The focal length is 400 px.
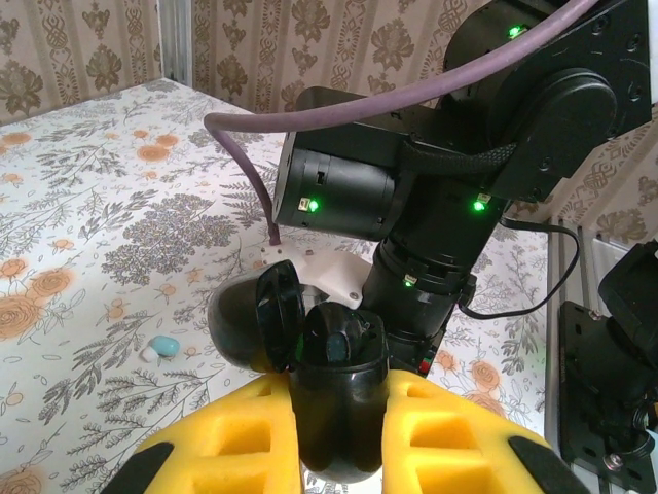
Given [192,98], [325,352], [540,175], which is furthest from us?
[192,98]

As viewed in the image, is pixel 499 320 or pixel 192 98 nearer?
pixel 499 320

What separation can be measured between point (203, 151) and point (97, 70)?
259mm

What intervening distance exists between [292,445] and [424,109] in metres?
0.193

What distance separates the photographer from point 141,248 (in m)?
0.402

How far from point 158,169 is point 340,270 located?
0.343 meters

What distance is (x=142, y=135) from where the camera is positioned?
564 mm

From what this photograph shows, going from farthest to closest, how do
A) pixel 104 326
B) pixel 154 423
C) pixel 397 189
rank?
pixel 104 326 > pixel 154 423 > pixel 397 189

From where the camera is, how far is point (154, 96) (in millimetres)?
663

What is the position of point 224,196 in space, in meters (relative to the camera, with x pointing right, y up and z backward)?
(-0.133, 0.064, -0.495)

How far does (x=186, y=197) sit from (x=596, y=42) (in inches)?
16.91

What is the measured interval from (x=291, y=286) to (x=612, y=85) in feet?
0.530

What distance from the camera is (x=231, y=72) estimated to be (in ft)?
2.434

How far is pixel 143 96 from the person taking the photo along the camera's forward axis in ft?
2.148

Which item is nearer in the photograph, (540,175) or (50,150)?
(540,175)

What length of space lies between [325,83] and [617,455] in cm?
61.9

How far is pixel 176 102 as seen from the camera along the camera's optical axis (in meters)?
0.659

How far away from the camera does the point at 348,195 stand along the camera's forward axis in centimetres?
19.2

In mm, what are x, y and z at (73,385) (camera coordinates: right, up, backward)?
(-189, -100, -289)

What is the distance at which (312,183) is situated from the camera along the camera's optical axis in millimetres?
187

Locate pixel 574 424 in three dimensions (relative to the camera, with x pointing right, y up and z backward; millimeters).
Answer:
(209, -153, -343)

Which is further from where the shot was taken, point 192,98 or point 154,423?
point 192,98

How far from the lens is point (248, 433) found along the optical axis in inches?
2.70
